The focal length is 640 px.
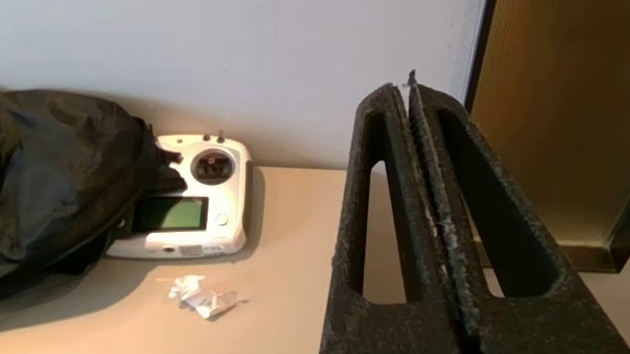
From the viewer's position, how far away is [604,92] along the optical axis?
2.646ft

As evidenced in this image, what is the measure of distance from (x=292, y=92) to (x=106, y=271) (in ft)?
1.03

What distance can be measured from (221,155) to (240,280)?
0.542ft

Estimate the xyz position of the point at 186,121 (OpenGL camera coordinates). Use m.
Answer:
(-0.173, 0.076, -0.857)

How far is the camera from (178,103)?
2.723ft

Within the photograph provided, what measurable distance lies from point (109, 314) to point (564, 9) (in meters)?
0.62

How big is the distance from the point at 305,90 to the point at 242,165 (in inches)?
5.03

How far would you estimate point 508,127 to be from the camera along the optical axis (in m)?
0.87

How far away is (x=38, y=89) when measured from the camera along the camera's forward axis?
0.82 metres

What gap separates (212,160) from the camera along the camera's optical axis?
82.9cm

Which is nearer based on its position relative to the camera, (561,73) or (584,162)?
(561,73)

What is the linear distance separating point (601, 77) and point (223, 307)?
1.776ft

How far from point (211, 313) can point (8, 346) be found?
22.6 centimetres

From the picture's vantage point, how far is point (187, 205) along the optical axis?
79.4 cm

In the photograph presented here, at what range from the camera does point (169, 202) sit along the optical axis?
2.611ft

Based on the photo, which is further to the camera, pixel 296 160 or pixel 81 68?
pixel 296 160

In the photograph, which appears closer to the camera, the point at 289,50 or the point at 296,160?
the point at 289,50

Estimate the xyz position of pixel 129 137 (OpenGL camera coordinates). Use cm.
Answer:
(-22.3, 4.9, -76.8)

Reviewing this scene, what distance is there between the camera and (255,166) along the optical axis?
0.91 meters

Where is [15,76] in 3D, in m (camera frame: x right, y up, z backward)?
(-0.384, 0.130, -0.811)

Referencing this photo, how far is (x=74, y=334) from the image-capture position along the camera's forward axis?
0.73 metres
